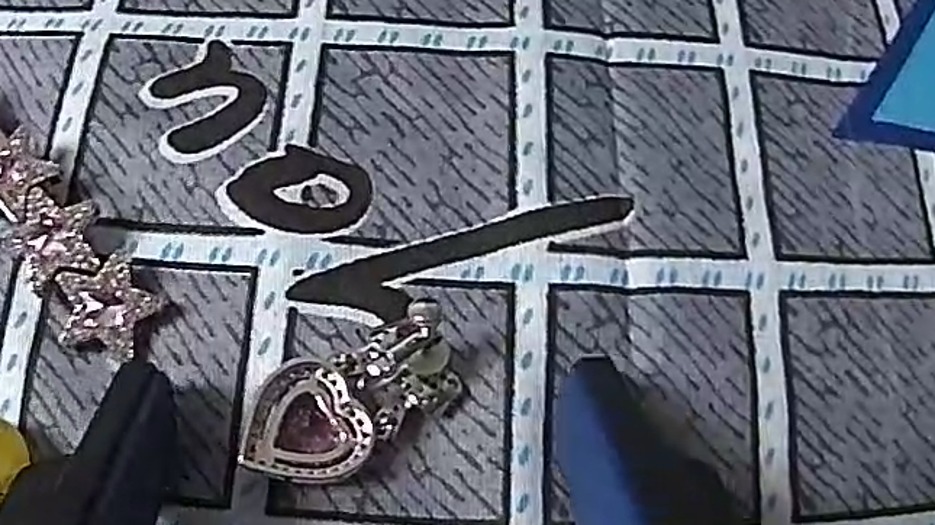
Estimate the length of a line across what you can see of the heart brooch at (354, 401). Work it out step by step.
True size: about 3.4 cm
Endpoints: (239, 459), (449, 354)
Size in pixels = sqrt((449 - 239)^2 + (459 - 354)^2) = 235 px
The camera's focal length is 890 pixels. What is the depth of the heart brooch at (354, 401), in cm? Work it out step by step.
Distance = focal length * true size / size in pixels = 890 * 3.4 / 235 = 12.9 cm
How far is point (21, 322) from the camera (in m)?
0.133
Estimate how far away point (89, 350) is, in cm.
13.1
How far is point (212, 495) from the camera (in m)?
0.120
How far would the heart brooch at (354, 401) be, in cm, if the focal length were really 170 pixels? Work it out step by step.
Distance = focal length * true size / size in pixels = 170 * 3.4 / 235 = 2.5 cm
